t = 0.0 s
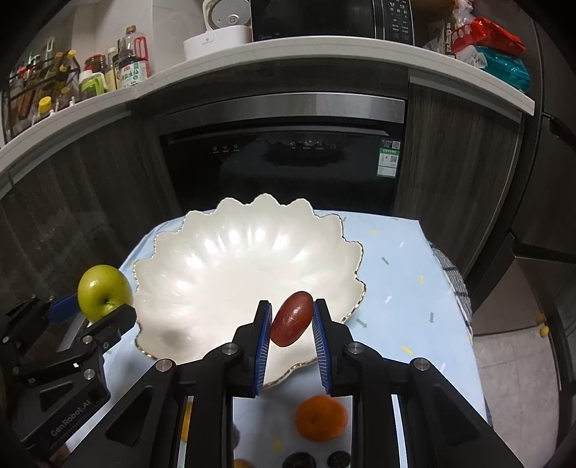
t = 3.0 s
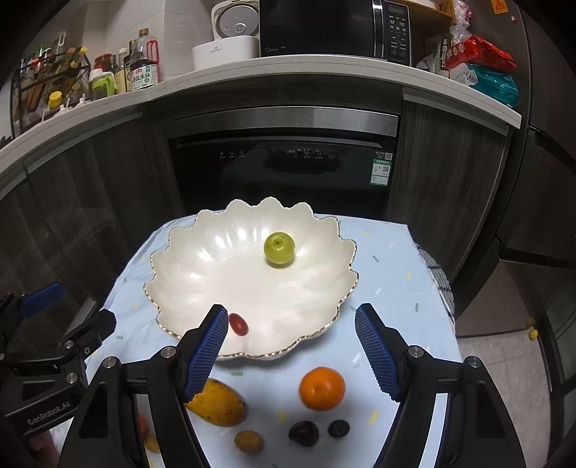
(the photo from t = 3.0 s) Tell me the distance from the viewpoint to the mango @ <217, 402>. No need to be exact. approx. 17 centimeters
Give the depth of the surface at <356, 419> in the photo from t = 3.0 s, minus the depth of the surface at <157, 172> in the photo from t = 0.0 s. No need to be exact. -35 centimeters
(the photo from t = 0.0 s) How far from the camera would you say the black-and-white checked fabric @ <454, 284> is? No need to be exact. approx. 27 centimeters
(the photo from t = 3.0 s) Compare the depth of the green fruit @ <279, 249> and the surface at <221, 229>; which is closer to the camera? the green fruit @ <279, 249>
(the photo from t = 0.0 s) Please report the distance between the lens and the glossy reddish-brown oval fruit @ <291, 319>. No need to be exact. approx. 11 centimeters
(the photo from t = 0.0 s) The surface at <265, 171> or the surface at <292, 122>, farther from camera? the surface at <265, 171>
